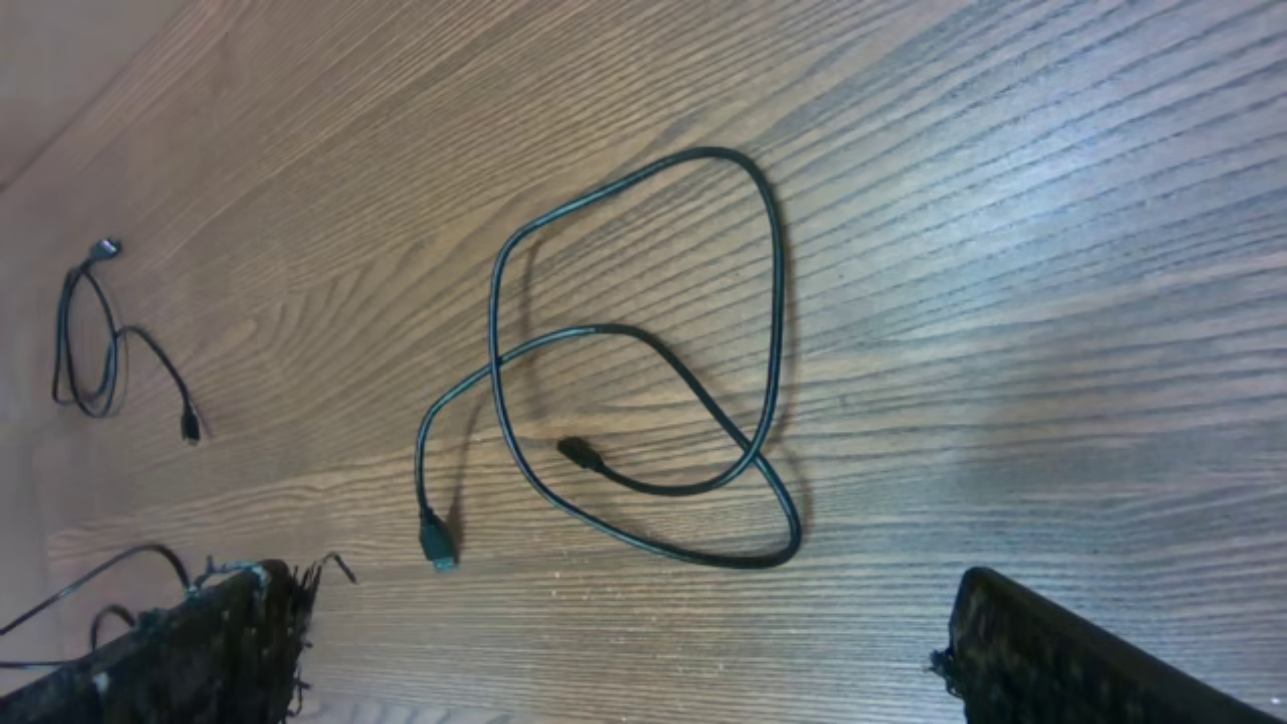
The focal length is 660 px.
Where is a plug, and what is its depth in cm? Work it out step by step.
Pixel: (435, 535)
Edges: (427, 514), (446, 569)
Span in the image = √((446 − 427)² + (569 − 514)²) = 58 px
Actual span ≈ 3.4 cm
Depth = focal length × actual span ÷ span in the image = 660 × 3.4 ÷ 58 = 38.7 cm
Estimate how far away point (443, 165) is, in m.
0.376
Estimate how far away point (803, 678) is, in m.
0.287
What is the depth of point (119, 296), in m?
0.588
